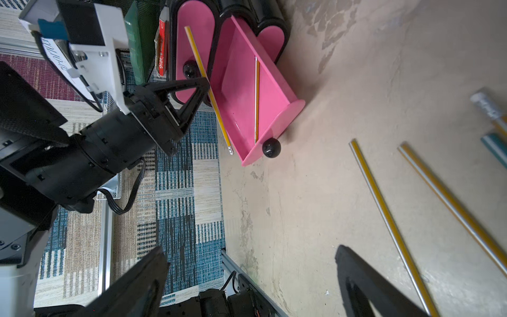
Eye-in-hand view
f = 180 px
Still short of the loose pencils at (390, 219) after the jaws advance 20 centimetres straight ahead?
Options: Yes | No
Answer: No
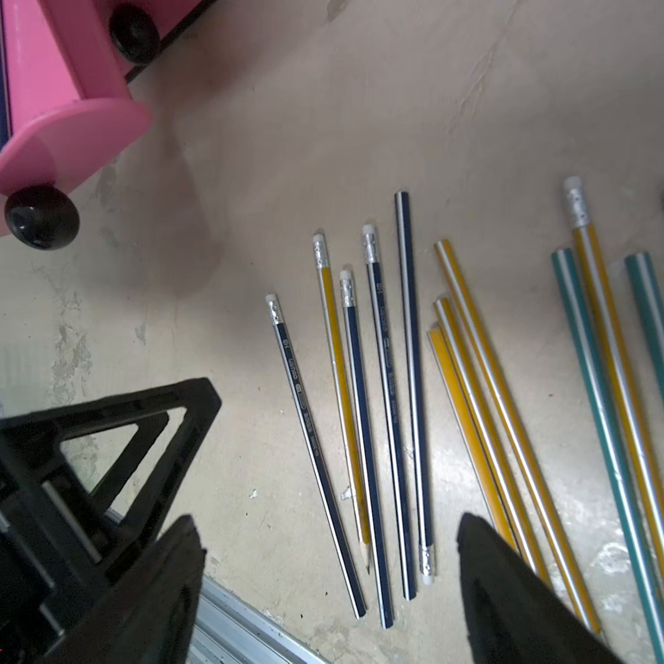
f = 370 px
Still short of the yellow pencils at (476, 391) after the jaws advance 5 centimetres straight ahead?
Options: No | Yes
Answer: Yes
